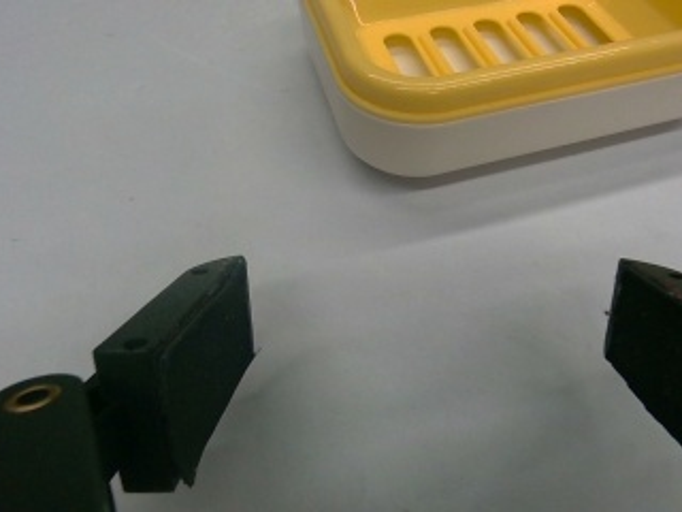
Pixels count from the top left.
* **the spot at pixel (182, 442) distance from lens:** 6.9 cm
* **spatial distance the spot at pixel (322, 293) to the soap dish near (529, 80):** 7.4 cm
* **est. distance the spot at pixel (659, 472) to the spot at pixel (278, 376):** 8.6 cm
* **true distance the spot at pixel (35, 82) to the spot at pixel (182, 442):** 16.6 cm
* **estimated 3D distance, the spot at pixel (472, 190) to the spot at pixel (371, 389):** 6.6 cm
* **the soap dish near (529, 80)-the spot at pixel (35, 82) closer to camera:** the soap dish near (529, 80)
